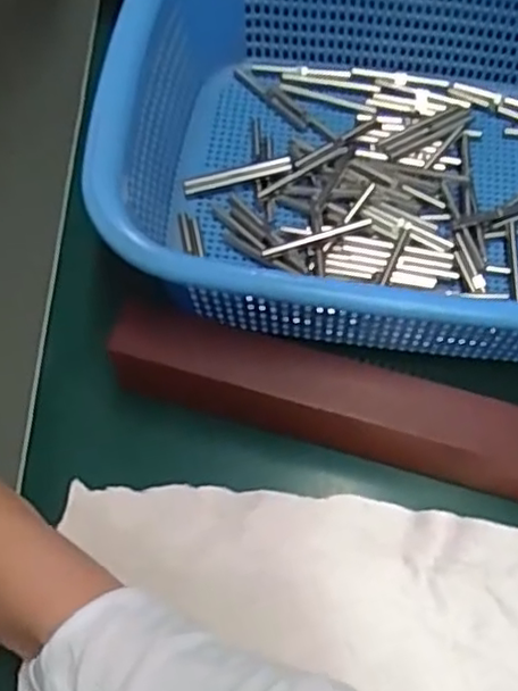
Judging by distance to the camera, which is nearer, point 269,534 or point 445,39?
point 269,534

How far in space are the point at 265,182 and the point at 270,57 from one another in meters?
0.09

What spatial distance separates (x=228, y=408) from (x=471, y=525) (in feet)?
0.38

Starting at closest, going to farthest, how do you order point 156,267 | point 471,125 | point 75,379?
1. point 156,267
2. point 75,379
3. point 471,125

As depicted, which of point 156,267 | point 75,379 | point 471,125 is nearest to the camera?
point 156,267

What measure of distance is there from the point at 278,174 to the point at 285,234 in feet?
0.11

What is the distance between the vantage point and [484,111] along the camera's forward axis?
39.1cm

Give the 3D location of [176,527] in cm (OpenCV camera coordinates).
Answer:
(-3.4, 7.7, 29.6)

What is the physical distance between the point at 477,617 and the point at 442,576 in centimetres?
2.2

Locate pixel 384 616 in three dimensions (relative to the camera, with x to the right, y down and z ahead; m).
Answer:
(0.050, 0.110, 0.273)

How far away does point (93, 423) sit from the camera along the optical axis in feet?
1.04

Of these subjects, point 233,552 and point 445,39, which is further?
point 445,39

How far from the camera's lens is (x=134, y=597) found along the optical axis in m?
0.23

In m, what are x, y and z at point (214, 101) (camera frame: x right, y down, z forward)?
(-0.022, -0.128, 0.405)

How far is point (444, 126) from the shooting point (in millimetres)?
383

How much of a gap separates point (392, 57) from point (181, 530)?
278 millimetres

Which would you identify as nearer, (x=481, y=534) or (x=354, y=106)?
(x=481, y=534)

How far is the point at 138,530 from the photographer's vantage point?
0.30 metres

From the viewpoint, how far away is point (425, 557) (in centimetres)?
28.2

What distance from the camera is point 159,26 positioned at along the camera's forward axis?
362 mm

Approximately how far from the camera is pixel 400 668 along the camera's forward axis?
0.868 feet

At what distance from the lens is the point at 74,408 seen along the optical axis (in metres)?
0.32

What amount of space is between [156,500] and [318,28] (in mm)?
262
